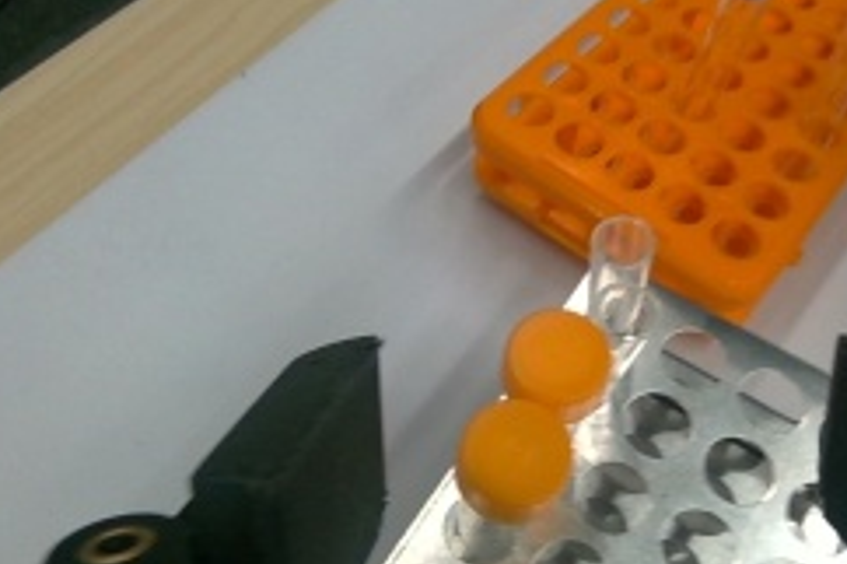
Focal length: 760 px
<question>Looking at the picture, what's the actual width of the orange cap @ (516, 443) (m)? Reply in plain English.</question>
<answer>Close to 0.019 meters.</answer>
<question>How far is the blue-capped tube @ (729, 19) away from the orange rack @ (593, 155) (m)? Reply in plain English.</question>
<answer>Straight line: 0.068 meters.</answer>
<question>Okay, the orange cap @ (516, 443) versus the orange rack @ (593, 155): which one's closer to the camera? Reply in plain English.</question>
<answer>The nearer one is the orange cap.</answer>
